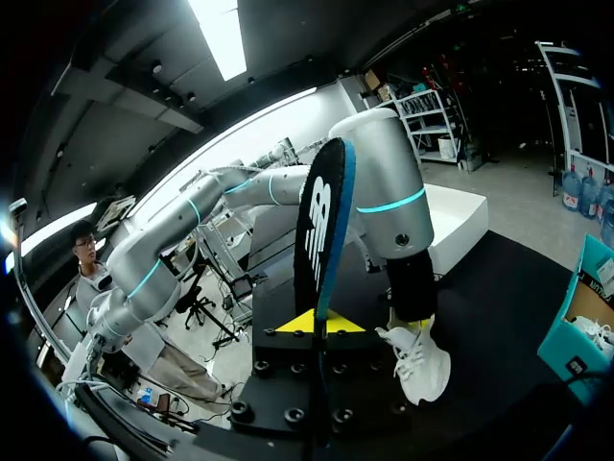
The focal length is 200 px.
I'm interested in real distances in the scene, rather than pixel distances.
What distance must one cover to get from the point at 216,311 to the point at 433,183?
3.816 metres

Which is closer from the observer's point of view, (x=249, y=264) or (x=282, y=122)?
(x=249, y=264)

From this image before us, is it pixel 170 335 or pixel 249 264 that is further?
pixel 170 335

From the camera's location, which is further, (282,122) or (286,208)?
(282,122)

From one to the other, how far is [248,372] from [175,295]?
154.4 centimetres

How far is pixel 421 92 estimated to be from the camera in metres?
2.369

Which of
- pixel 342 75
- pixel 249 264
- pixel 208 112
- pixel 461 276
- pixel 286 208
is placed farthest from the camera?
pixel 342 75

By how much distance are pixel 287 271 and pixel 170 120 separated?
337.8 cm

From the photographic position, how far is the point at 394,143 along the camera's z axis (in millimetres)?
200

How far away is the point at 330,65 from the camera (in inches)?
147.22

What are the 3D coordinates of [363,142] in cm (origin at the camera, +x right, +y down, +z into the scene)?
(4.6, -10.3, 20.1)

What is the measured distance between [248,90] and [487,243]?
16.811 feet

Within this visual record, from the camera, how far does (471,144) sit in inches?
92.60

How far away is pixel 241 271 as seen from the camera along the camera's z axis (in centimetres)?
211.0

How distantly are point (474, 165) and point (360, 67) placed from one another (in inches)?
143.99

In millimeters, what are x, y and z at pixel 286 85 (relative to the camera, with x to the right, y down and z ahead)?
(-833, -3566, 3763)

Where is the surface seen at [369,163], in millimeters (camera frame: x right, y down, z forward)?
(52, -79, 205)

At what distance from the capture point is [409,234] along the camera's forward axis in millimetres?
229

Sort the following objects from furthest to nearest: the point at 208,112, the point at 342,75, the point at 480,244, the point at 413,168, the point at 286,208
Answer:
the point at 342,75 → the point at 208,112 → the point at 286,208 → the point at 480,244 → the point at 413,168

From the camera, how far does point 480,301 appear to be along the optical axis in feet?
1.310

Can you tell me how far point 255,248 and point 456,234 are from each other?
140.8 cm

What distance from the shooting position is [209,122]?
3.631 m

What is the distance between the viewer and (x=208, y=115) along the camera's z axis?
3555mm
